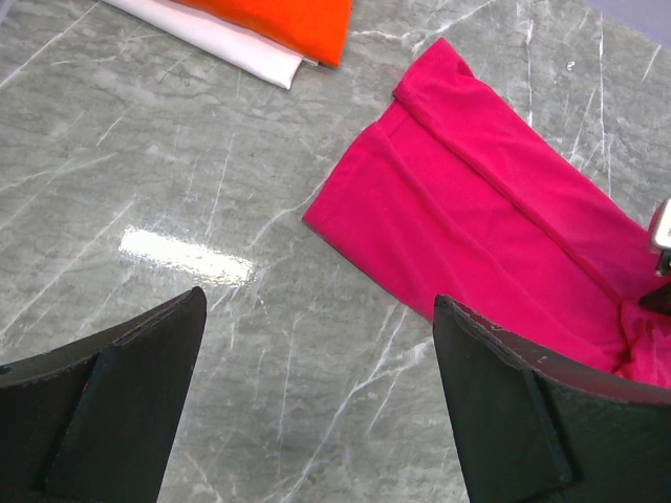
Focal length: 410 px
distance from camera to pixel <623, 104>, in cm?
47.0 centimeters

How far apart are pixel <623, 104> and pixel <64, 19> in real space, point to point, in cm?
56.8 centimeters

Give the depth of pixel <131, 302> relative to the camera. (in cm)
30.3 centimeters

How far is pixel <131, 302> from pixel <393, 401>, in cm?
22.4 centimeters

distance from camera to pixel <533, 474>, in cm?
7.4 centimeters

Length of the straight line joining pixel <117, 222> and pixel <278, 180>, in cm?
12.8 centimeters

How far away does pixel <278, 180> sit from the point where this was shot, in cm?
34.6 centimeters

